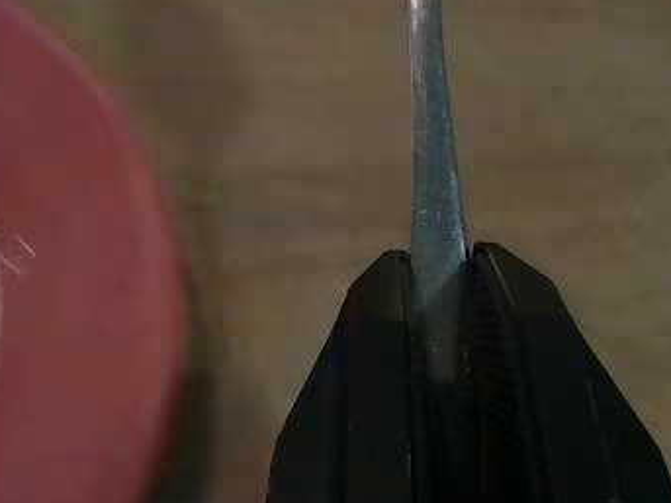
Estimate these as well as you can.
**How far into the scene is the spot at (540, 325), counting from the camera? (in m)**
0.082

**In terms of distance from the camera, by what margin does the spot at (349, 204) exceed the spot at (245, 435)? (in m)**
0.043

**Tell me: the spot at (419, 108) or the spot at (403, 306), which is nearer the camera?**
spot at (403, 306)

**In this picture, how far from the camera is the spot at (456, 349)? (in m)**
0.092

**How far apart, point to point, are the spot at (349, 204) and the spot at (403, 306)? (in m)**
0.100

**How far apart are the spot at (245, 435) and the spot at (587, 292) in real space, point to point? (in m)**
0.093

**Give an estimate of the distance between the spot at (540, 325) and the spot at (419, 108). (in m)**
0.041

